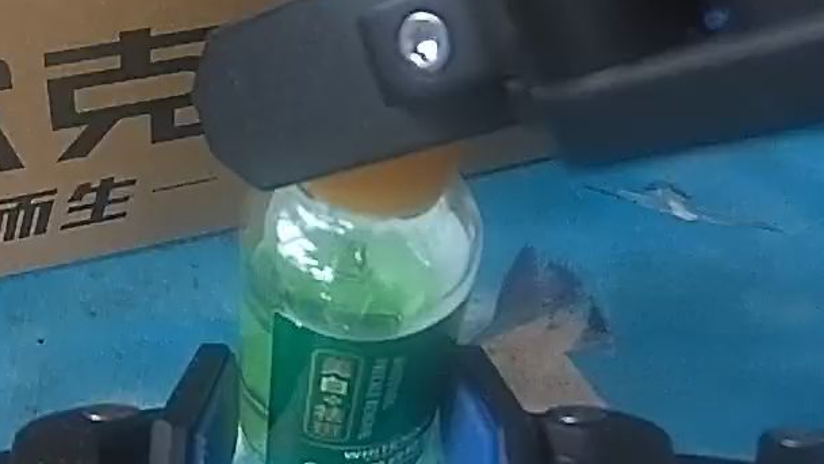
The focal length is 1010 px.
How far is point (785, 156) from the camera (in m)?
0.249
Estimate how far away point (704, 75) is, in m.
0.069
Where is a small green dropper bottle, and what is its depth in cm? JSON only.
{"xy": [363, 261], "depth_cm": 11.9}
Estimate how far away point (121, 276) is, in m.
0.199
